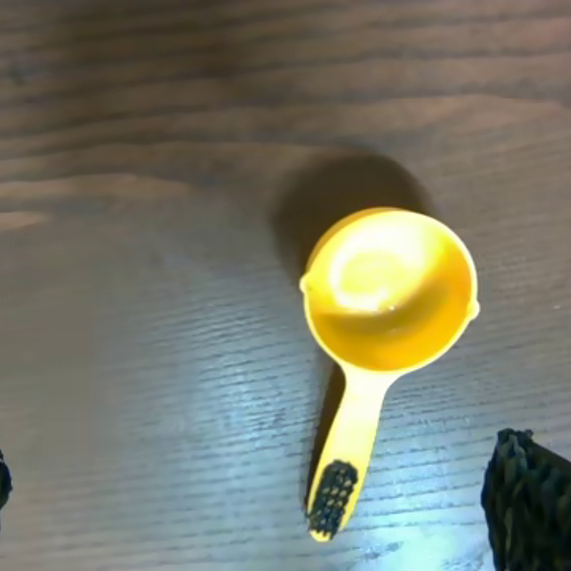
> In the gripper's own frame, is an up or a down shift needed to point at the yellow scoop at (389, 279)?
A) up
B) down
B)
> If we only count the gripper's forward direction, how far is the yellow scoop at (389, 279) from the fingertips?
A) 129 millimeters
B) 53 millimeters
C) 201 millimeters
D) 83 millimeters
A)
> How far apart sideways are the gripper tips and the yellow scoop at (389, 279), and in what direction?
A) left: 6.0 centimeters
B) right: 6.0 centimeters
B)
